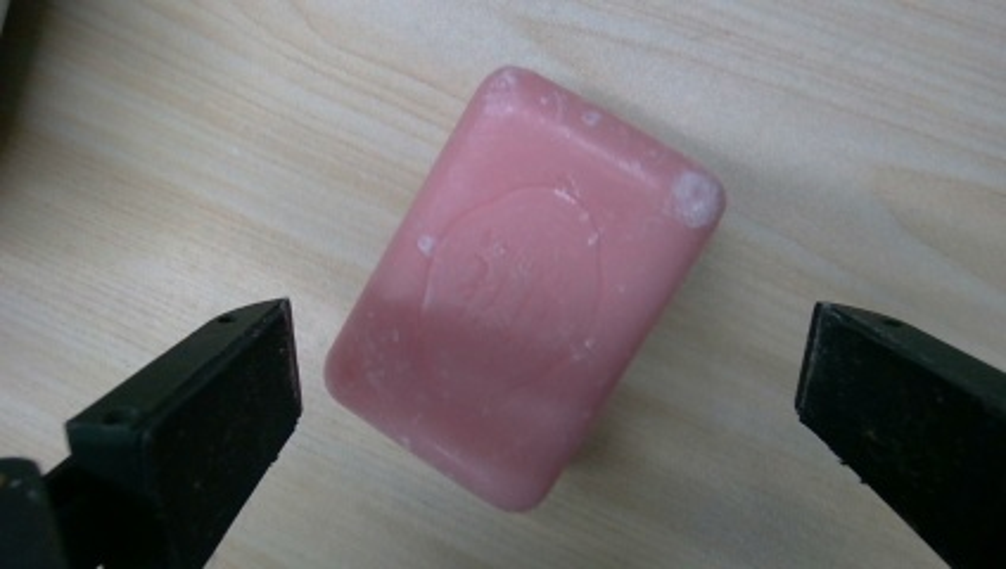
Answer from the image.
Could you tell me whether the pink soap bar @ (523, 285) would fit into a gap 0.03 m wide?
Nope.

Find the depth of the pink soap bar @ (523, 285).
The camera is separated from the pink soap bar @ (523, 285) by 9.4 cm.

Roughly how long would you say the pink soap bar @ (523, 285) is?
The maximum extent of the pink soap bar @ (523, 285) is roughly 7.4 cm.

